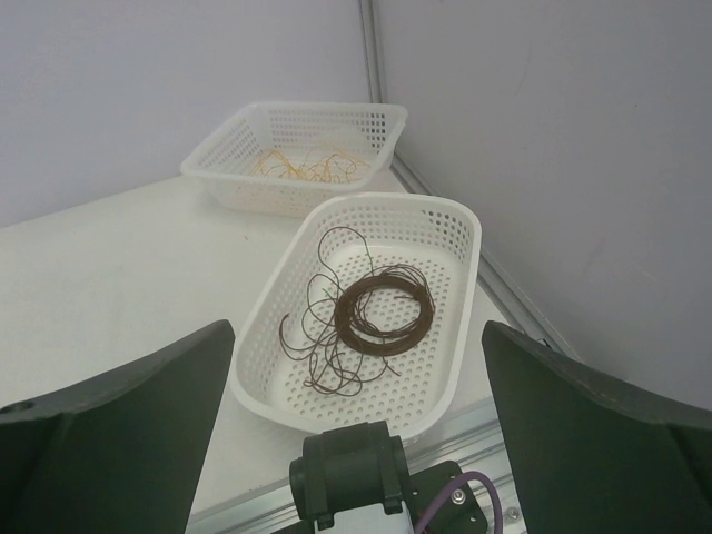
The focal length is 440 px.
closer one? the spot at (121, 393) / the spot at (162, 108)
Reply in plain English. -> The spot at (121, 393) is in front.
Need to know if the spot at (59, 383) is further from the camera than the spot at (100, 79). True or false? -> false
Work out how far the spot at (303, 497) is from the camera's viewpoint. Reply in plain English. -> That's 30.5 cm.
distance camera the spot at (130, 468)
Reply in plain English. -> Roughly 7.2 cm.
Range to the spot at (70, 162)? Reply in plain English. -> It's about 85.8 cm away.
Please estimate how far the spot at (59, 383) lies from the spot at (100, 79). Reply in plain English. -> Roughly 54.7 cm in a straight line.
